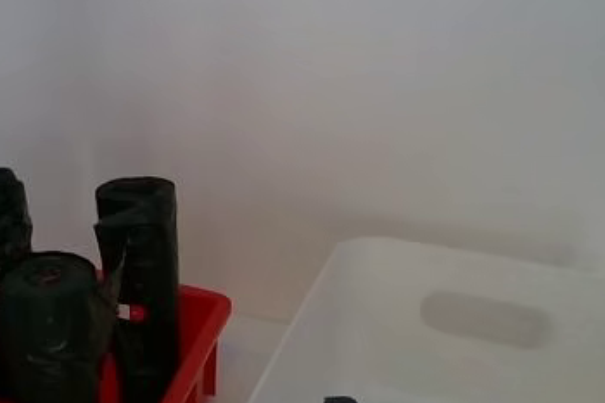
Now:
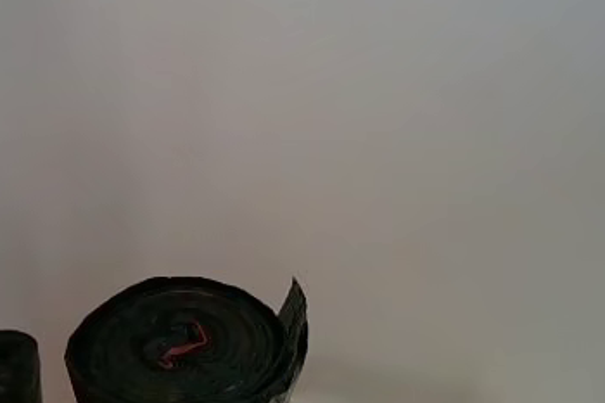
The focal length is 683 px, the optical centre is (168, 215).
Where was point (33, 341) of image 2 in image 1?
[171, 184]
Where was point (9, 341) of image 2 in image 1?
[148, 183]
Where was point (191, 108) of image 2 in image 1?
out of view
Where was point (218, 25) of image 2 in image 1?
out of view
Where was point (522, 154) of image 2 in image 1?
out of view
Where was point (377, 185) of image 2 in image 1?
[476, 50]
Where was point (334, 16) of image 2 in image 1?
out of view
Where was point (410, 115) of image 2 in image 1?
out of view
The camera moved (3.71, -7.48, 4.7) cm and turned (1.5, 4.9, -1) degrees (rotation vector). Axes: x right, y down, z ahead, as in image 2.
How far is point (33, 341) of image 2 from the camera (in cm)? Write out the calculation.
Same point in image 1: (171, 184)
Lens distortion: small
With the camera's turn undone = (171, 184) rotated by (-1.5, -4.9, 1) degrees = (113, 201)
Shift in y = 201 − 341 = -140 px
Pixels from centre = 201 − 215 = -14 px
Depth = (focal length × move down − pixels from centre × move ahead) ÷ shift = (683 × (-7.48) − (-14) × 4.7) ÷ (-140) = (-5108.84 − (-65.8)) ÷ (-140) = -5043.04 ÷ (-140) = 36.0 cm
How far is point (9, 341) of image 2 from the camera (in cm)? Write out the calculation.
Same point in image 1: (148, 183)
Lens distortion: small
With the camera's turn undone = (148, 183) rotated by (-1.5, -4.9, 1) degrees = (90, 200)
Shift in y = 200 − 341 = -141 px
Pixels from centre = 200 − 215 = -15 px
Depth = (focal length × move down − pixels from centre × move ahead) ÷ shift = (683 × (-7.48) − (-15) × 4.7) ÷ (-141) = (-5108.84 − (-70.5)) ÷ (-141) = -5038.34 ÷ (-141) = 35.7 cm
